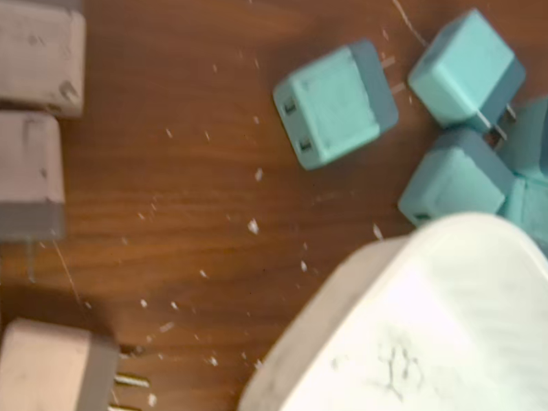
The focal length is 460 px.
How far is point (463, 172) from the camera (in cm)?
23.0
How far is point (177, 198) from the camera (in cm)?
21.7
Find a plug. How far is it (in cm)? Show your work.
Location: (333, 100)
Edge pixels: (286, 129), (386, 80)
Apparent size = √((386 - 286)² + (129 - 80)²) = 111 px
True size ≈ 5.0 cm
Distance from the camera = focal length · true size / apparent size = 460 · 5.0 / 111 = 20.7 cm
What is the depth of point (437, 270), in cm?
24.2
